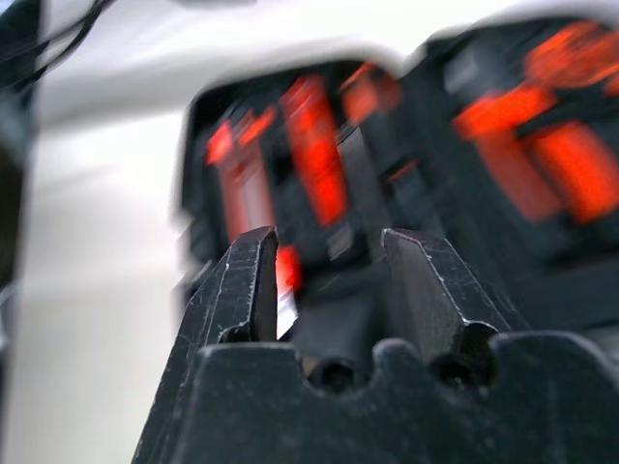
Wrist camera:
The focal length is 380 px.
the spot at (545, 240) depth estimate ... 17.9 centimetres.
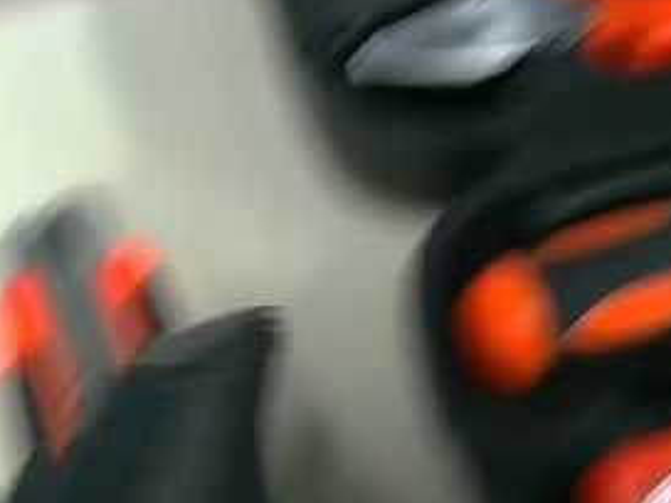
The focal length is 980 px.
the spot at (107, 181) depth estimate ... 21.2 centimetres.
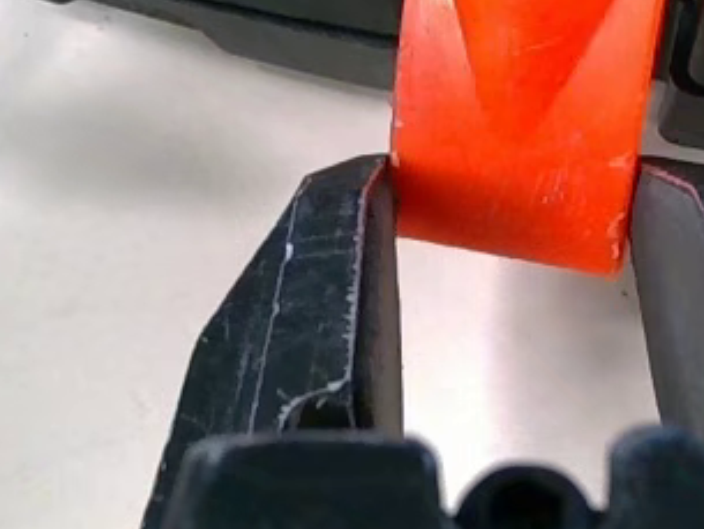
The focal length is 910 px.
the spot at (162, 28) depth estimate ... 17.2 centimetres.
